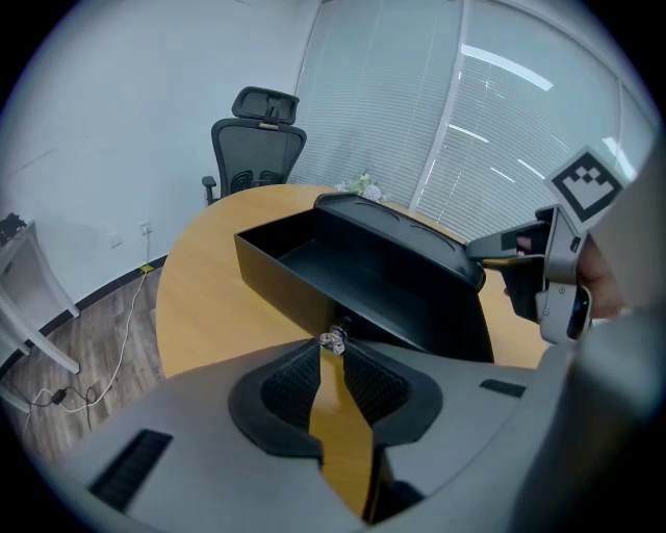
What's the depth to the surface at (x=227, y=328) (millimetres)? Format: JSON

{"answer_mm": 115}

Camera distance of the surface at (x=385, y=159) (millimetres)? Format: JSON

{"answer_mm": 811}

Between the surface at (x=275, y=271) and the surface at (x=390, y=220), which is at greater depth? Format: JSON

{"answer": "surface at (x=390, y=220)"}

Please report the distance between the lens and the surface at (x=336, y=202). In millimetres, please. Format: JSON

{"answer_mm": 242}

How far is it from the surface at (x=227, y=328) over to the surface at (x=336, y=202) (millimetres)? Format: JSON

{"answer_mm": 223}

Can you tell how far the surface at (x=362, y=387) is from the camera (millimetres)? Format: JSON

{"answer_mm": 79}

